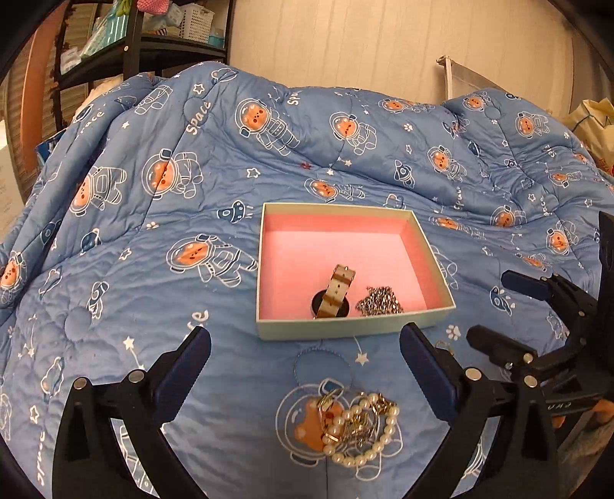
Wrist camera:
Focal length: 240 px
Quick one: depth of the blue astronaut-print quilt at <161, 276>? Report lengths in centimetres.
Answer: Roughly 24.2 centimetres from the viewpoint.
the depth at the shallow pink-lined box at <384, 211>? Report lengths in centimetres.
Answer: Somewhere near 29.4 centimetres.
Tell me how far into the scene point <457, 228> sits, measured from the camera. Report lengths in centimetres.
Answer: Roughly 39.6 centimetres.
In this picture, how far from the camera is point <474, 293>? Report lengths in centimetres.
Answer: Somewhere near 27.6 centimetres.
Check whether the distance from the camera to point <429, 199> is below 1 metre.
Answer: yes
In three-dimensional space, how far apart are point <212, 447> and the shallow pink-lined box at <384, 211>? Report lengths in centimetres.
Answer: Roughly 31.8 centimetres in a straight line.
